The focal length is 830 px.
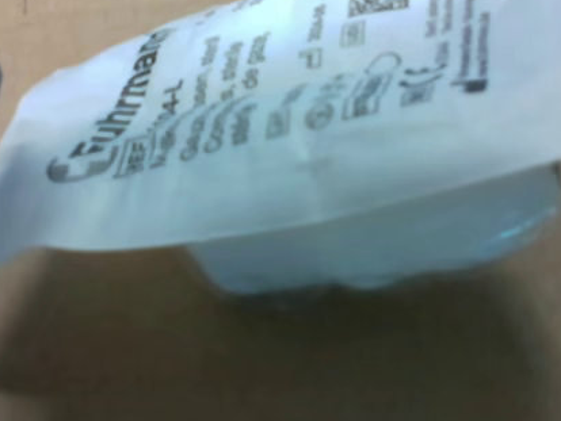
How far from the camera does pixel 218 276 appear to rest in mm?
121

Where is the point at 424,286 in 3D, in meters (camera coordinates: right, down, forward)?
(0.022, 0.011, 0.128)

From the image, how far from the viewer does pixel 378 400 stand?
0.11 m

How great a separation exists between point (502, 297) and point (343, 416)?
0.03 meters

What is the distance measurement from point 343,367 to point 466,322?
20 mm

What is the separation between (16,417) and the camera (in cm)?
11.0

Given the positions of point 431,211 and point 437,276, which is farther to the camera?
point 437,276

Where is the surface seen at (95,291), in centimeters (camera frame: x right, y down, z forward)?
(-2.8, 1.2, 12.6)

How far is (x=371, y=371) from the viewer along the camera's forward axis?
0.12 m

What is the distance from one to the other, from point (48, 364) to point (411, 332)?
5.1 centimetres

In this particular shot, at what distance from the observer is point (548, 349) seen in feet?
0.39

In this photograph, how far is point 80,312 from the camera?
0.404 feet

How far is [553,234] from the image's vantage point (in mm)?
137

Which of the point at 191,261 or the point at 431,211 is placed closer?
the point at 431,211

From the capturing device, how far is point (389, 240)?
111mm

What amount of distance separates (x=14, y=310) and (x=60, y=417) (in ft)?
0.07

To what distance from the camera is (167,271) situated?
0.13 m

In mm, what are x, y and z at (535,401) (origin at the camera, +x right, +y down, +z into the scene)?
(34, 25, 114)

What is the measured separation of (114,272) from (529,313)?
62 mm

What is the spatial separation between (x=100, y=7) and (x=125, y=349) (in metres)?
0.10
